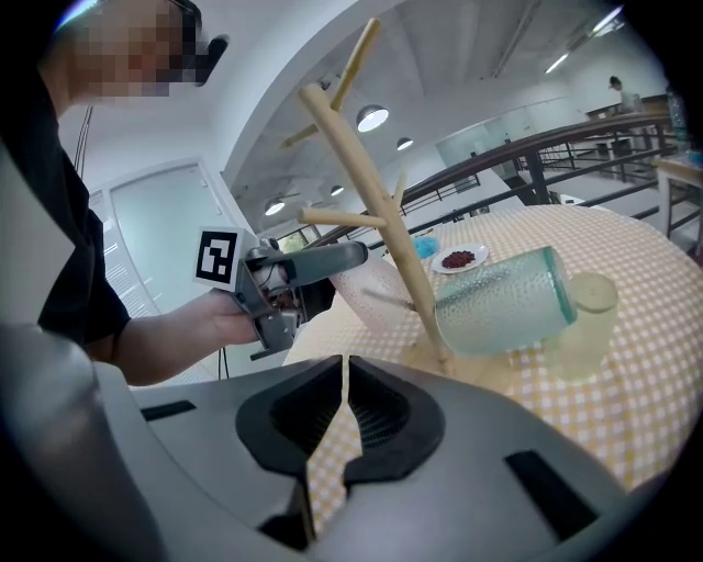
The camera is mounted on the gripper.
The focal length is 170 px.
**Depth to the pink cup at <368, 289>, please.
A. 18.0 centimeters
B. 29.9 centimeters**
A

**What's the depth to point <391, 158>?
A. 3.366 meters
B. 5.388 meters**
B

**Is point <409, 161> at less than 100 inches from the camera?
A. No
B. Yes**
A

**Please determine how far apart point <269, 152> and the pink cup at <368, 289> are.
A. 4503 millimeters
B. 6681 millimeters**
A

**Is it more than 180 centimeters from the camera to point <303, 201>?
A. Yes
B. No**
A

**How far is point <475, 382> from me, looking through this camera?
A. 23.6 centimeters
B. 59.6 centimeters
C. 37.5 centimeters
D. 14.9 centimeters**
D

